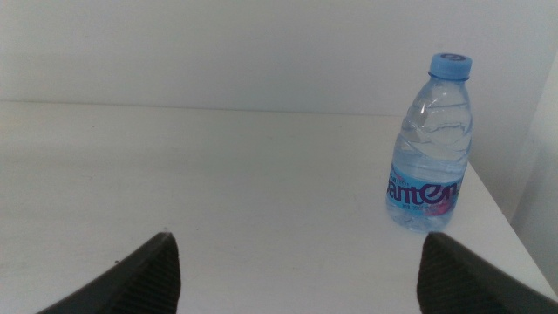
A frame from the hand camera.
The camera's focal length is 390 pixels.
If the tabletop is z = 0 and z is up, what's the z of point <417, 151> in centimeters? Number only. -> 8.2
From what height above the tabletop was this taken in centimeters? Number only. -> 24.6
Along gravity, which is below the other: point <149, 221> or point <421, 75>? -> point <149, 221>
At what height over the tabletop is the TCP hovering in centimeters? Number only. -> 16.0
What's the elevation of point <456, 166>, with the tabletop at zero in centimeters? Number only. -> 6.9
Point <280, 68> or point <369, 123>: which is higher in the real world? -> point <280, 68>
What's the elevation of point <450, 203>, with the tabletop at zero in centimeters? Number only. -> 3.0
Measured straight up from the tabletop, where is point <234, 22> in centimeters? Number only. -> 13.6
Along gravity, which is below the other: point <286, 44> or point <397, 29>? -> point <286, 44>
